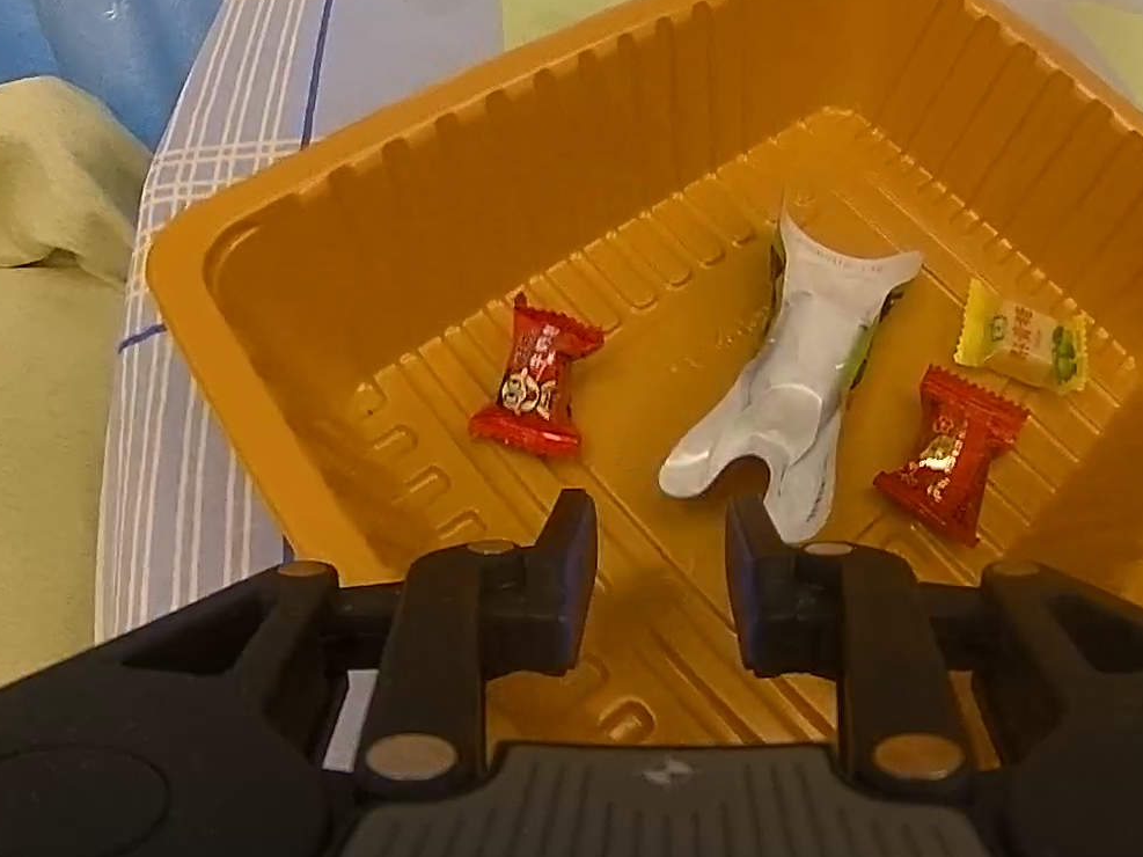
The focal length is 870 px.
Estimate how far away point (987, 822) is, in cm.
5.3
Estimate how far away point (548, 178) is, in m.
0.247
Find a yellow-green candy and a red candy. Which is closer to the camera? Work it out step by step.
Yellow-green candy: at (1021, 346), depth ≈ 25.6 cm
Red candy: at (535, 379), depth ≈ 22.3 cm
Comparison: 22.3 < 25.6
Closer: red candy
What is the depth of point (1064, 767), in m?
0.055
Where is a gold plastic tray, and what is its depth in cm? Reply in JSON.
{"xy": [284, 217], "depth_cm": 19.3}
